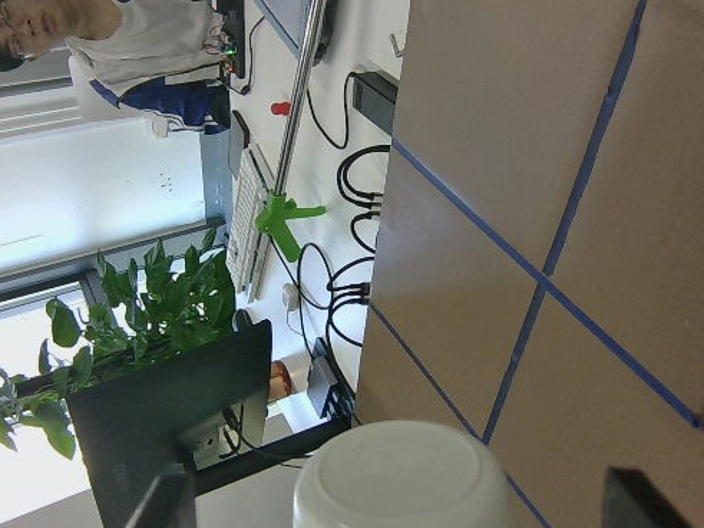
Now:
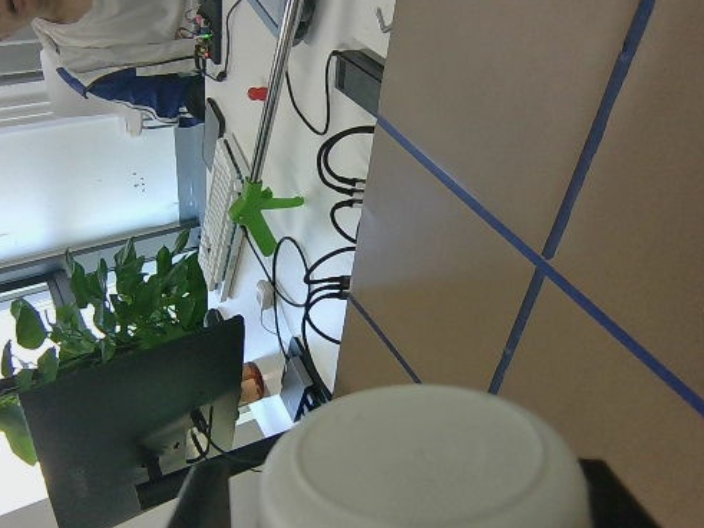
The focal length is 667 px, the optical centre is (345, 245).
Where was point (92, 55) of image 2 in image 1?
[123, 66]
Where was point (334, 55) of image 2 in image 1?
[352, 76]
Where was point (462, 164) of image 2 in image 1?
[469, 186]
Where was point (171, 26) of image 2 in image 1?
[197, 38]
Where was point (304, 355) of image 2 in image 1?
[329, 355]
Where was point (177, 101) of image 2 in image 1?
[202, 110]
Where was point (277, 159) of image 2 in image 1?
[300, 171]
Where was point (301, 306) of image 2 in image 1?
[325, 309]
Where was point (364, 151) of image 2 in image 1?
[382, 167]
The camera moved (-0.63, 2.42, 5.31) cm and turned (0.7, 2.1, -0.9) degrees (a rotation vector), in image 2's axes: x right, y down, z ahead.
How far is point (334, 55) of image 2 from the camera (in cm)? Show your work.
Match in image 1: (352, 76)
Lens distortion: small
Corrected for the turn = (352, 76) rotated by (-0.7, -2.1, 0.9) degrees = (330, 85)
Shift in y = 85 - 55 = 30 px
Pixels from centre = 85 - 245 = -160 px
Depth = (focal length * move down - pixels from centre * move ahead) / shift = (667 * 2.42 - (-160) * 5.31) / 30 = (1614.14 - (-849.6)) / 30 = 2463.74 / 30 = 82.1 cm
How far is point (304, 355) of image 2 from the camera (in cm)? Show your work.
Match in image 1: (329, 355)
Lens distortion: small
Corrected for the turn = (329, 355) rotated by (-0.7, -2.1, 0.9) degrees = (303, 363)
Shift in y = 363 - 355 = 8 px, too small to triangulate
Estimated depth: about 115.0 cm
